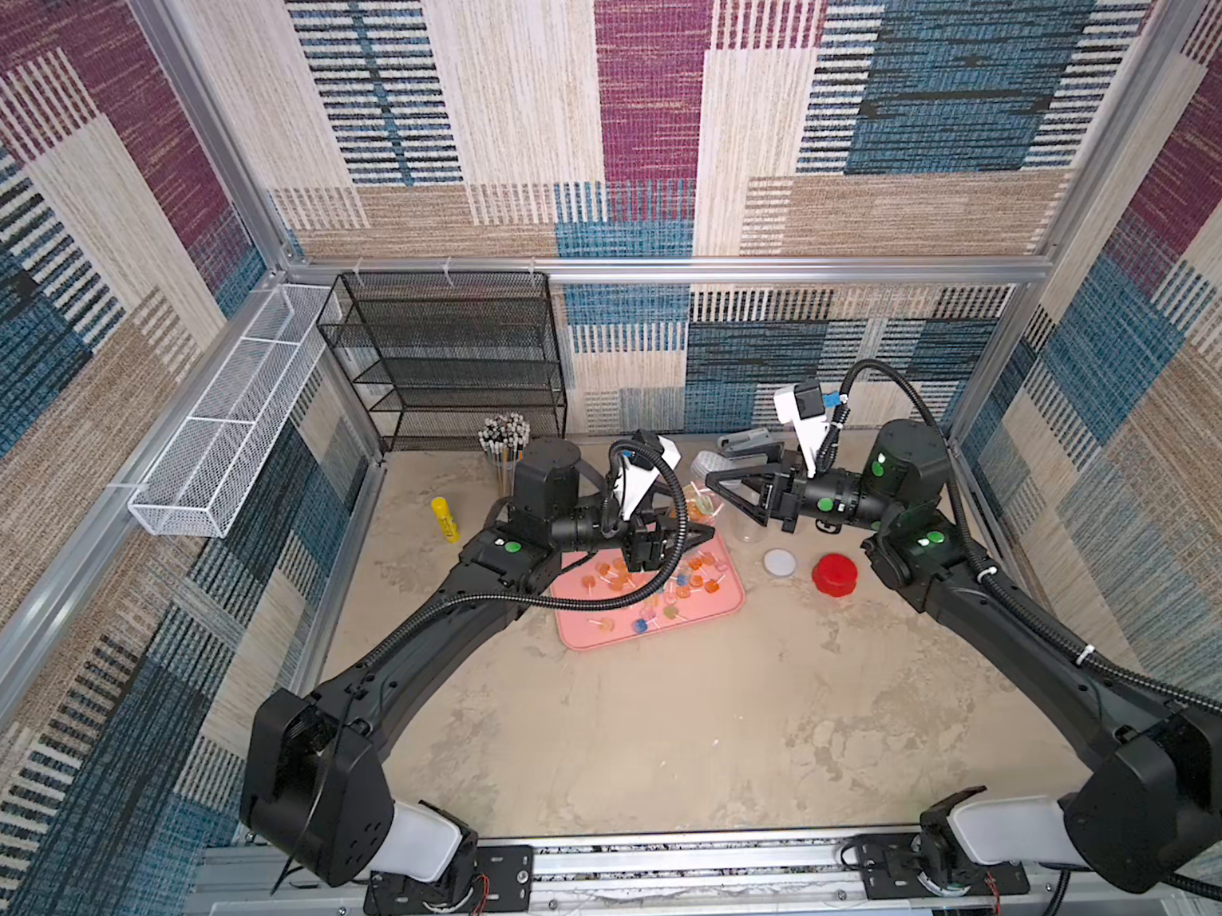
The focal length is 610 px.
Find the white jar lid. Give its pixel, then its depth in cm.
(780, 562), 103.7 cm
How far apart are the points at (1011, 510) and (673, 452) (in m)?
0.794
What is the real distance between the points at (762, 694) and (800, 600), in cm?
17.8
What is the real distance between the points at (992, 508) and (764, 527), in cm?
76.1
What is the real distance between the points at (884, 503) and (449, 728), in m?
0.670
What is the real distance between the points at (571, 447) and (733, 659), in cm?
48.4
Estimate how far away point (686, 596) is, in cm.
99.5
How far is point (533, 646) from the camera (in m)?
0.951
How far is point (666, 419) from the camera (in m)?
1.250
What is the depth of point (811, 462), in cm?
61.6
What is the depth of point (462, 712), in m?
0.890
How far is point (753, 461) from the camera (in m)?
0.685
